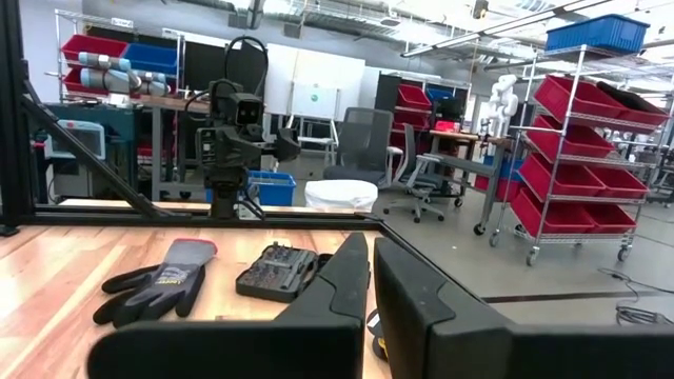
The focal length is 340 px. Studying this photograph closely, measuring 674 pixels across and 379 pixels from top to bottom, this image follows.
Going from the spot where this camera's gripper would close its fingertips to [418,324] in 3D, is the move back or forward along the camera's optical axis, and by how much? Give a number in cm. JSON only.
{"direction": "back", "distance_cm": 4.5}

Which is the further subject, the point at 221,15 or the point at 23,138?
the point at 221,15

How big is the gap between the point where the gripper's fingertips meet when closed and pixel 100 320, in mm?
413

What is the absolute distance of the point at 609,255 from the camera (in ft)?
10.889

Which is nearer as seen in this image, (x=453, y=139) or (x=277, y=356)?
(x=277, y=356)

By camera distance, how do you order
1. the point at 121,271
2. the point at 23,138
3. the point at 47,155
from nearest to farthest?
1. the point at 121,271
2. the point at 23,138
3. the point at 47,155

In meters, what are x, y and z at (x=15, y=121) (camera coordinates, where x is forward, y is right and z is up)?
(0.582, -0.556, 0.121)

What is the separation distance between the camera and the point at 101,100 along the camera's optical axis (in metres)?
2.275

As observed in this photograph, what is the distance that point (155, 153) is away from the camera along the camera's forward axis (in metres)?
2.337

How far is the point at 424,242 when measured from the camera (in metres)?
3.110

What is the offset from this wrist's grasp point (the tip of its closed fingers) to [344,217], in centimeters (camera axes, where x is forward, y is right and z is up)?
(75.1, 0.6, -4.5)

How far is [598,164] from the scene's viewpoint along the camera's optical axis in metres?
2.935

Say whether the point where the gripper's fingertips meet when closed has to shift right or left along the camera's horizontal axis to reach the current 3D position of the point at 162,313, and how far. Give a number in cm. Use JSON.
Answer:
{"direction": "left", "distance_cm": 22.3}

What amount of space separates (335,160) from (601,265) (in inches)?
102.68

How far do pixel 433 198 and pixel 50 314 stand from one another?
14.453ft

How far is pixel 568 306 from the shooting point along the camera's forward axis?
221.5cm

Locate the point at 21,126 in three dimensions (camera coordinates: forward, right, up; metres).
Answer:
(0.591, -0.553, 0.114)

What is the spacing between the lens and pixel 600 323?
2.042 metres

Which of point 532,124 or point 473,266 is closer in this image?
point 473,266

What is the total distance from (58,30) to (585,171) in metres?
5.400

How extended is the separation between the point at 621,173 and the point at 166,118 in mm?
3979

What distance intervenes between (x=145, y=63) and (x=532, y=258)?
4.091 m

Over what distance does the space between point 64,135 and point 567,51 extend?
326.1 centimetres

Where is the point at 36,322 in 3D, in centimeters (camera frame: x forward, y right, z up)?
(37.8, -33.7, -14.6)

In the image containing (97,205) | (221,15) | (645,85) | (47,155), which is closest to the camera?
(97,205)

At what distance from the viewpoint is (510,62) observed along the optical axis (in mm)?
5322

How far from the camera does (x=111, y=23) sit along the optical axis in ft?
11.454
